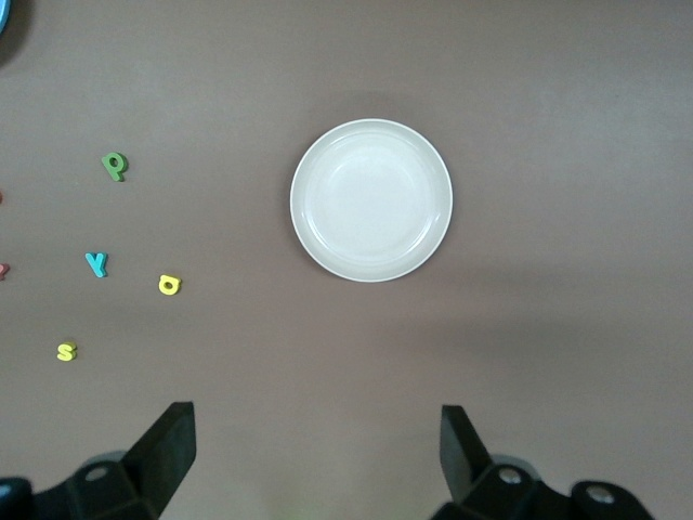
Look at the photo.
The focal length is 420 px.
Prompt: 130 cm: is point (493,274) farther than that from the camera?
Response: no

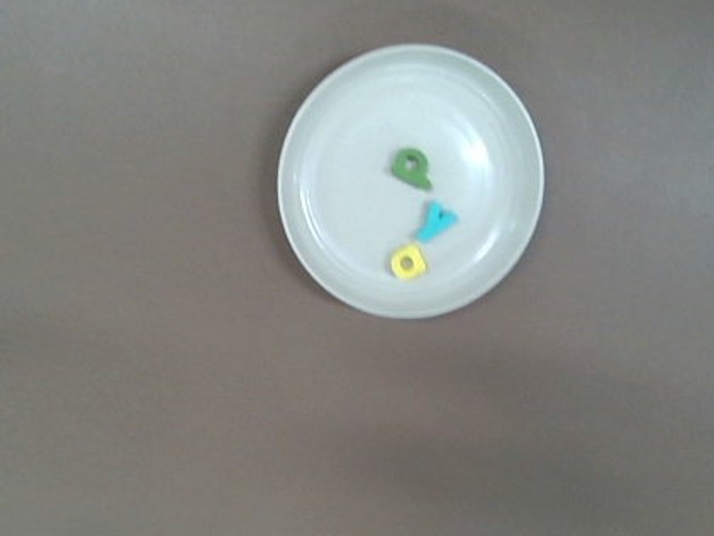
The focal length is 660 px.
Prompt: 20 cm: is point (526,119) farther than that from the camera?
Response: yes

